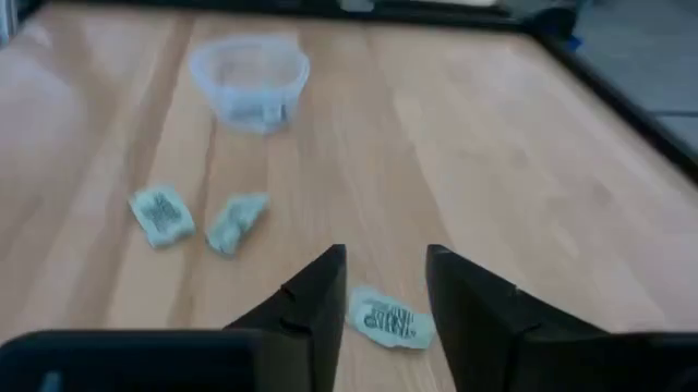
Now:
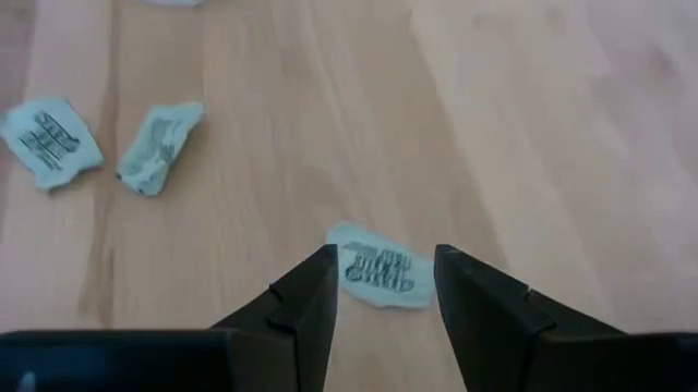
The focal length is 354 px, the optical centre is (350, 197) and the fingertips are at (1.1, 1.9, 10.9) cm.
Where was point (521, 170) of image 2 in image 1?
[496, 255]
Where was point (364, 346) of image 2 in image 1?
[376, 380]
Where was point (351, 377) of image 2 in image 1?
out of view
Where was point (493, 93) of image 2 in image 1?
[474, 201]
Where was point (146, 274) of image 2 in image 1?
[217, 312]
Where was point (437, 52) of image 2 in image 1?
[434, 173]
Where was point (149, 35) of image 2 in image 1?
[234, 151]
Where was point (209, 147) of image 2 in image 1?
[270, 226]
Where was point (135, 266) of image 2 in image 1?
[210, 305]
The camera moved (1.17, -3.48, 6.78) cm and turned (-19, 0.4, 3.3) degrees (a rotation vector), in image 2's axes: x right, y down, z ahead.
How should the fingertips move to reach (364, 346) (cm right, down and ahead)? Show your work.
Same point in image 1: (376, 380)
Lens distortion: small
With the camera's turn undone = (376, 380) rotated by (19, -0.4, -3.3) degrees = (377, 247)
Parallax in y = 247 - 346 = -99 px
Pixels from centre = 247 - 197 = 50 px
Depth = (focal length * move down - pixels from centre * move ahead) / parallax = (354 * (-3.48) - 50 * 6.78) / (-99) = (-1231.92 - 339) / (-99) = -1570.92 / (-99) = 15.9 cm
Right of the camera = (x - centre x) * depth / focal length = (364 - 350) * 15.9 / 354 = 0.6 cm
Down from the camera = (y - centre y) * depth / focal length = (346 - 197) * 15.9 / 354 = 6.7 cm
Offset = (right, down, depth) - fingertips = (0.6, 6.7, 15.9) - (1.1, 1.9, 10.9) = (-0.5, 4.8, 5.0) cm
Between the fingers? no
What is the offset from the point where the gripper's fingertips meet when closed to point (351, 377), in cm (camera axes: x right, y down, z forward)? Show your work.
Same point in image 1: out of view, so can't triangulate
Depth ~ 15.1 cm
Right of the camera = (x - centre x) * depth / focal length = (351 - 350) * 15.1 / 354 = 0.0 cm
Down from the camera = (y - centre y) * depth / focal length = (377 - 197) * 15.1 / 354 = 7.7 cm
Offset = (right, down, depth) - fingertips = (0.0, 7.7, 15.1) - (1.1, 1.9, 10.9) = (-1.1, 5.8, 4.2) cm
Between the fingers? no
